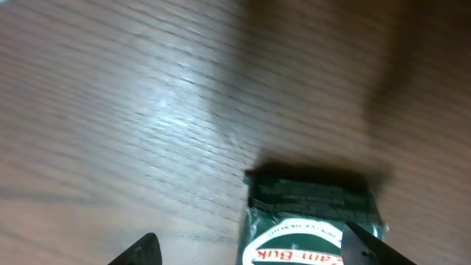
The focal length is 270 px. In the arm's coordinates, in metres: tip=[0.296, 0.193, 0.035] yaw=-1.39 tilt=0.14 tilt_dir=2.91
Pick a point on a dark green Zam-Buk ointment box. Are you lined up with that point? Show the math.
Dark green Zam-Buk ointment box: at (300, 210)
Going straight down, the gripper lands at: (248, 171)
Offset right in the picture ≈ 0.024 m
Offset up in the picture ≈ -0.006 m
Picture right, in the arm's axes = (cos(yaw), sin(yaw)) = (cos(-1.39), sin(-1.39)) = (0.180, -0.984)
Picture up, in the arm's axes = (-sin(yaw), cos(yaw)) = (0.984, 0.180)
Move = offset right * picture right + offset up * picture up = 0.024 * (0.180, -0.984) + (-0.006) * (0.984, 0.180) = (-0.002, -0.025) m
Goal = tip + move = (0.296, 0.193) + (-0.002, -0.025) = (0.294, 0.168) m
Distance to move = sqrt((-0.002)^2 + (-0.025)^2) = 0.025 m
Lined up (within 0.02 m)? 0.025 >= 0.02, so no
